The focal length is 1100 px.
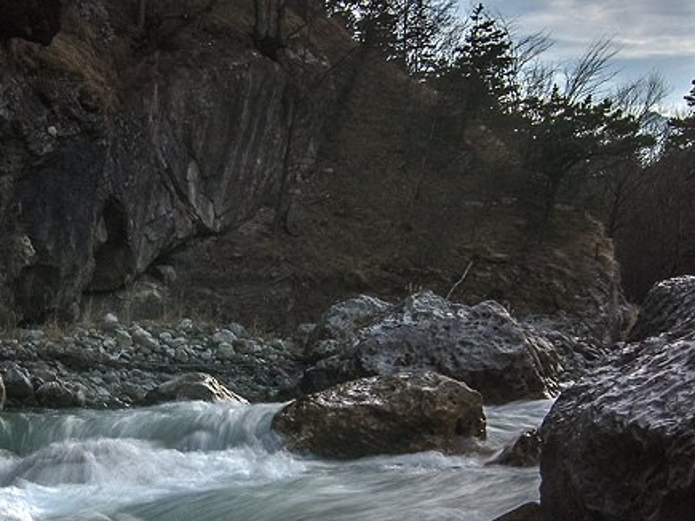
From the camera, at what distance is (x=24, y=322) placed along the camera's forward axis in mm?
19739

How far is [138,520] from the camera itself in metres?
8.26

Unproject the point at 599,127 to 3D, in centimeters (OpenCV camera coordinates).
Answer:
(636, -338, 3021)

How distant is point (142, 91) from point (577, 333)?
11.5m

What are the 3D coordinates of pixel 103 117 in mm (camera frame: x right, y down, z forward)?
(-4745, -2771, 21008)

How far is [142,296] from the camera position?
22316 mm

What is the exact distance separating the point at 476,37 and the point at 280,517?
25859 mm

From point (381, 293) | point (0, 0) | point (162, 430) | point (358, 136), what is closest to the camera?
point (162, 430)

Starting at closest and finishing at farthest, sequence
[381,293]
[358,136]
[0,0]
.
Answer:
1. [0,0]
2. [381,293]
3. [358,136]

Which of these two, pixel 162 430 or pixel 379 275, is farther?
pixel 379 275

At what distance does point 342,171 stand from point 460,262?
4.15 meters

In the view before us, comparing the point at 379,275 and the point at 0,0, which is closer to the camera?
the point at 0,0

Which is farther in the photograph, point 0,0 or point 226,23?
point 226,23

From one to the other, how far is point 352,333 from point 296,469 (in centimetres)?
888

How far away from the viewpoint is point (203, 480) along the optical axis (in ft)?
33.2

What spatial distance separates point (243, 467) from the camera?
425 inches

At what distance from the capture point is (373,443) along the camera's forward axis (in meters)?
11.1

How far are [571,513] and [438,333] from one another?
1211cm

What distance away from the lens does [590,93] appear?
105 ft

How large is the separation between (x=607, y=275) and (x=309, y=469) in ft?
68.0

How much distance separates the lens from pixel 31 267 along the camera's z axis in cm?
1959

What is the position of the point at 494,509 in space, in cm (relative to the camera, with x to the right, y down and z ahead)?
(96, 167, 750)

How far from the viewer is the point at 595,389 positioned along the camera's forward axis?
5.12m
